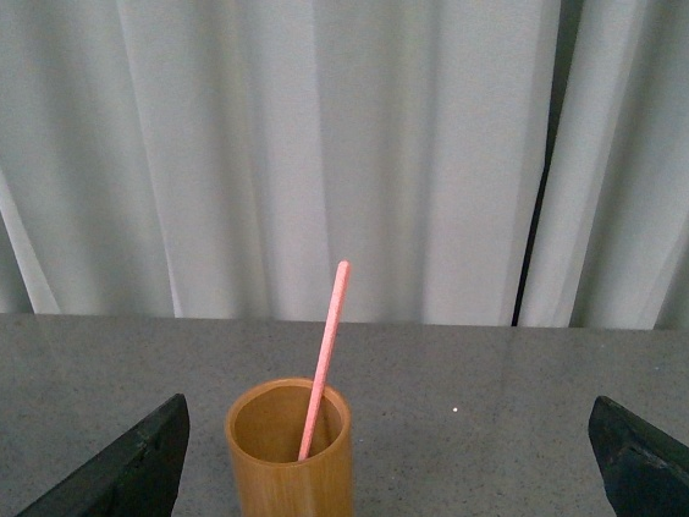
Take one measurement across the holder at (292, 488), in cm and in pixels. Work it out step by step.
Physical size ≈ 7.3 cm
Opposite edges: (238, 484), (351, 480)
Apparent size = √((351 - 238)² + (484 - 480)²) = 113 px
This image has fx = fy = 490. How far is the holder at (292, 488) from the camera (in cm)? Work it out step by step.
Depth = focal length · physical size / apparent size = 490 · 7.3 / 113 = 31.7 cm
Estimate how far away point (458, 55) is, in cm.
48.2
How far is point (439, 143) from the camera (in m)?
0.532
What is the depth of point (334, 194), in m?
0.556
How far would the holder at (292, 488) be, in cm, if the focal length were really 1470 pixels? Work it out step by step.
Depth = focal length · physical size / apparent size = 1470 · 7.3 / 113 = 95.0 cm
